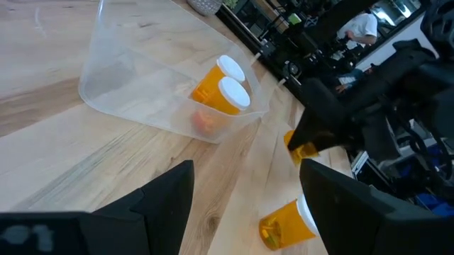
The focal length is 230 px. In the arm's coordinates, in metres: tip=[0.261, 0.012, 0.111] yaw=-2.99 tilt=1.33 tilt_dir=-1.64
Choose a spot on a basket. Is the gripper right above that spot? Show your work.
Basket: at (142, 92)
Going straight down, the gripper lands at: (134, 252)
Offset right in the image ≈ -0.053 m (measured in the arm's xy plane; from this camera angle, the point appears right of the landing spot)
Offset up in the image ≈ 0.107 m
Image right, in the arm's axes = (cos(yaw), sin(yaw)) = (cos(-2.99), sin(-2.99)) = (-0.989, -0.151)
Image up, in the arm's axes = (-sin(yaw), cos(yaw)) = (0.151, -0.989)
Move = offset right × image right + offset up × image up = -0.053 × (-0.989, -0.151) + 0.107 × (0.151, -0.989) = (0.069, -0.098) m
Goal = tip + move = (0.261, 0.012) + (0.069, -0.098) = (0.330, -0.086) m
Distance to move = √(0.069² + (-0.098)²) = 0.120 m
Lined up (within 0.02 m)? 0.120 ≥ 0.02, so no
